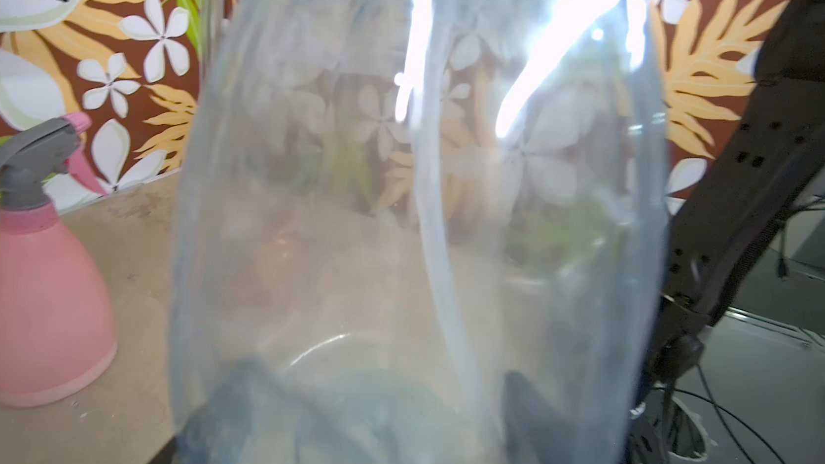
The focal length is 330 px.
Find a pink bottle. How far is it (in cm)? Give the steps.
Pixel: (42, 315)
Endpoints: (16, 135), (62, 398)
Apparent size = sqrt((62 - 16)^2 + (398 - 135)^2) = 267 px
True size ≈ 19.7 cm
Distance = focal length * true size / apparent size = 330 * 19.7 / 267 = 24.3 cm
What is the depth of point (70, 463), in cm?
23.9
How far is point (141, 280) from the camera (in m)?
0.403
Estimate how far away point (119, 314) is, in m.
0.356
